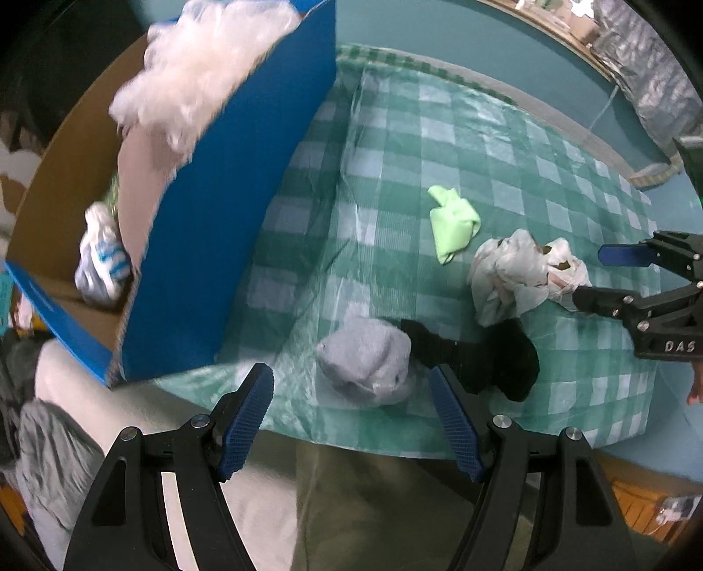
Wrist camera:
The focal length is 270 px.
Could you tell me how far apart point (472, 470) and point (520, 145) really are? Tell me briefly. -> Going straight from point (472, 470) to point (520, 145) covers 31.2 centimetres.
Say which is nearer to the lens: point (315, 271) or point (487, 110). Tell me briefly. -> Of point (315, 271) and point (487, 110), the one in front from the camera's view is point (315, 271).
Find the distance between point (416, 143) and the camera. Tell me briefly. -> The depth of point (416, 143) is 21.3 centimetres.
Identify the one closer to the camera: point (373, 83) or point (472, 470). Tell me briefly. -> Between point (373, 83) and point (472, 470), the one more in the foreground is point (472, 470).
